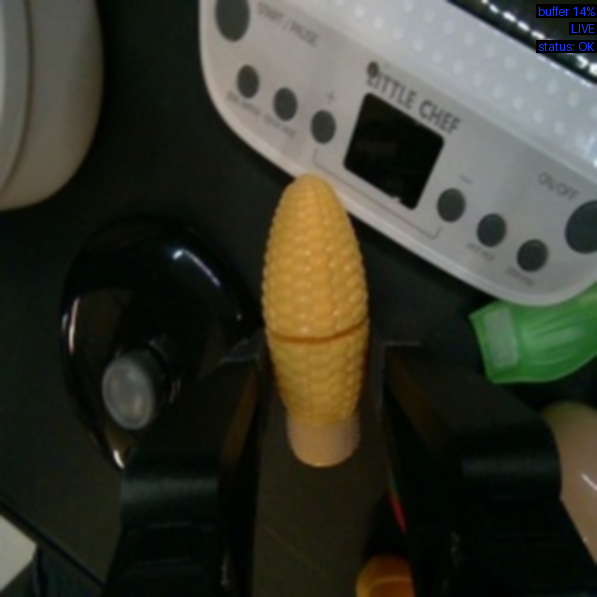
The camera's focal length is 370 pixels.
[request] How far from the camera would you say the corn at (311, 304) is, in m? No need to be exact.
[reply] 0.11 meters
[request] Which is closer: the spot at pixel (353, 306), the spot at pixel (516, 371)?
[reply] the spot at pixel (353, 306)
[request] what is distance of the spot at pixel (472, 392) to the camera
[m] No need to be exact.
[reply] 0.09 meters
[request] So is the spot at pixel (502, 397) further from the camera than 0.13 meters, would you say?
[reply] no
